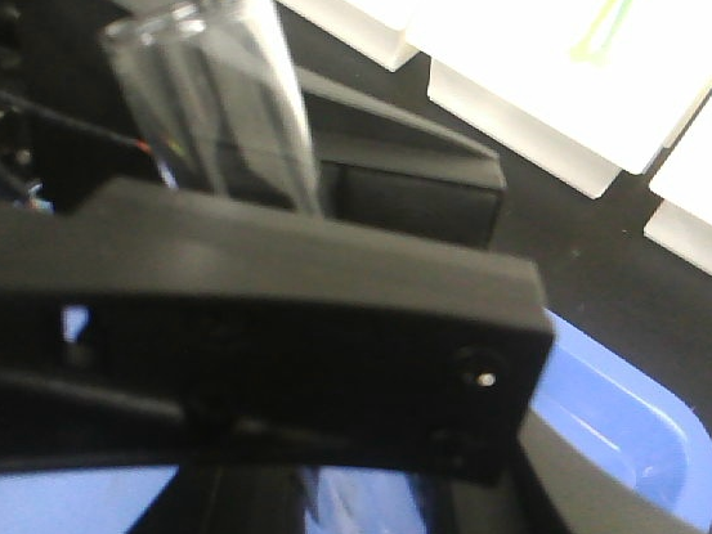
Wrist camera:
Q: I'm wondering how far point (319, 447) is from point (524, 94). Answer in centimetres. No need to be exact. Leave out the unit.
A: 33
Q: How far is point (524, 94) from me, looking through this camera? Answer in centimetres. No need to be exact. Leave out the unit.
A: 35
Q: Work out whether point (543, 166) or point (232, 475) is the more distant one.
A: point (543, 166)
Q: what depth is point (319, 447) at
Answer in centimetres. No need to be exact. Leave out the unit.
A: 6
